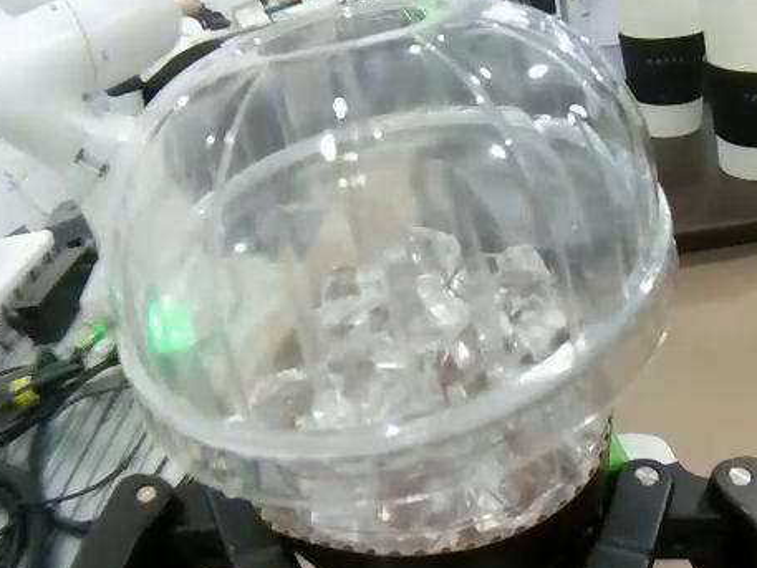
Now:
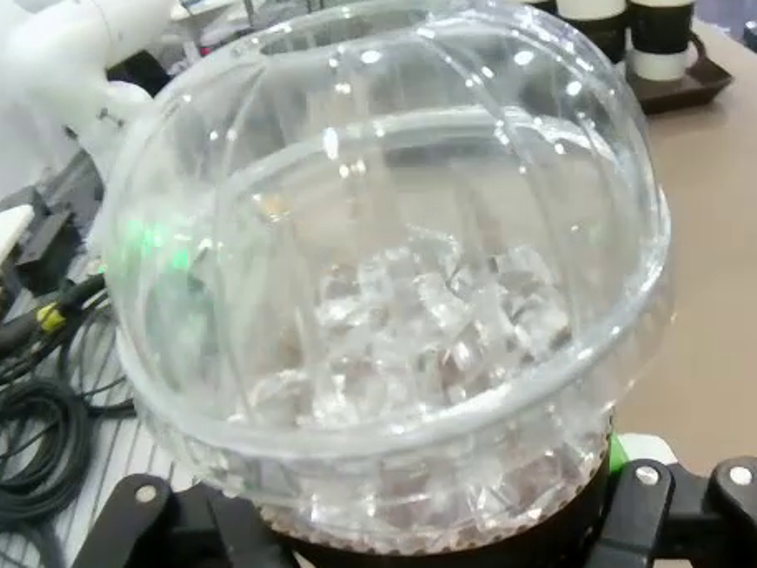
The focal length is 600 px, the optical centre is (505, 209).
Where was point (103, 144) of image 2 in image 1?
[84, 192]
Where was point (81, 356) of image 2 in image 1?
[58, 440]
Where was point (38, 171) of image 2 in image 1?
hidden
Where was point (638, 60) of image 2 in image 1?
out of view
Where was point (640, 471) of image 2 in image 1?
on the gripper
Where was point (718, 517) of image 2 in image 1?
on the gripper
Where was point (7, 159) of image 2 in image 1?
hidden
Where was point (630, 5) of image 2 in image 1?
out of view
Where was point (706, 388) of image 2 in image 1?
out of view
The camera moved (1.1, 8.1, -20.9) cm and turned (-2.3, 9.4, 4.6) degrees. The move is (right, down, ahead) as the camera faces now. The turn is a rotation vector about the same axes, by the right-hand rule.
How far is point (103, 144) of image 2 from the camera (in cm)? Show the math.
Match in image 1: (84, 192)
Lens distortion: too large to triangulate
Depth ≈ 61.8 cm
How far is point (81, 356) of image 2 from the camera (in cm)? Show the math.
Match in image 1: (58, 440)
Lens distortion: too large to triangulate
Depth ≈ 61.4 cm
